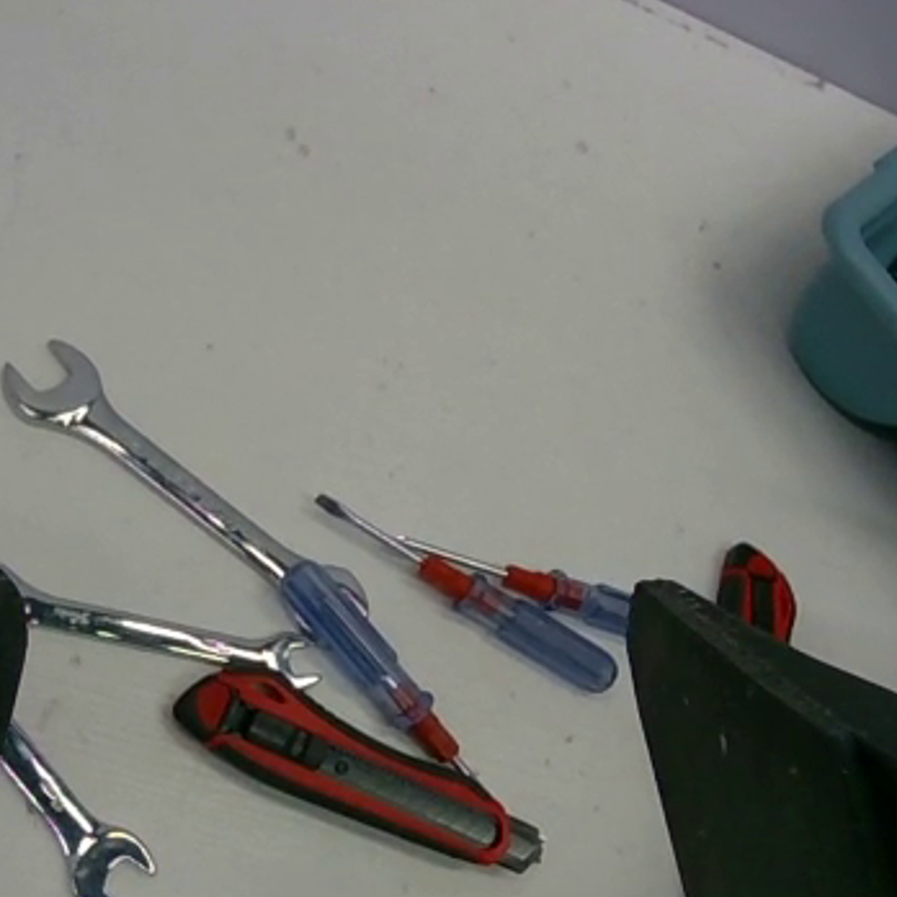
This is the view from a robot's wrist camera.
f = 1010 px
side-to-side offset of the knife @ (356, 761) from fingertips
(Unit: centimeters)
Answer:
right by 0.3 cm
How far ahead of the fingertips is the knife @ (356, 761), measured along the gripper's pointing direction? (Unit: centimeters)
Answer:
8.4 cm
